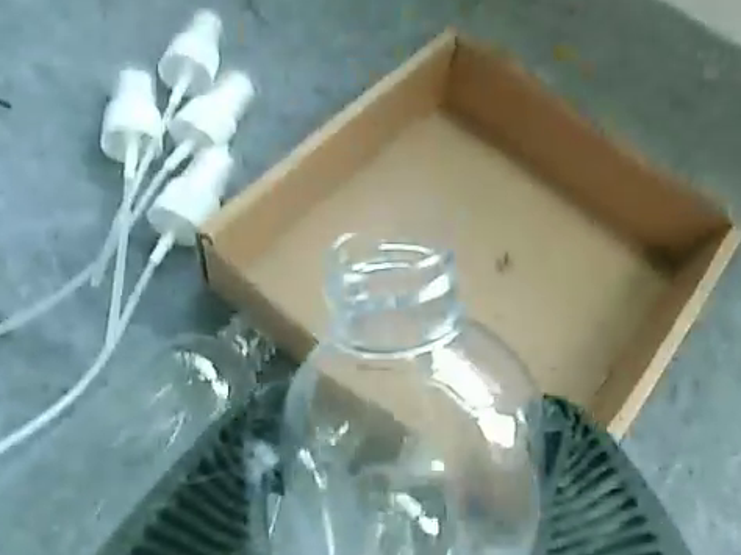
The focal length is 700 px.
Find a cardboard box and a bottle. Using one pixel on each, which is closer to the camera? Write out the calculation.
Cardboard box: at (591, 258), depth ~ 31.0 cm
Bottle: at (407, 524), depth ~ 10.5 cm
Depths: 10.5 < 31.0
Answer: bottle
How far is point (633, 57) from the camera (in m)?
0.386
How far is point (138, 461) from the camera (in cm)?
23.2
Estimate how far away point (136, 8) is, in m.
0.329
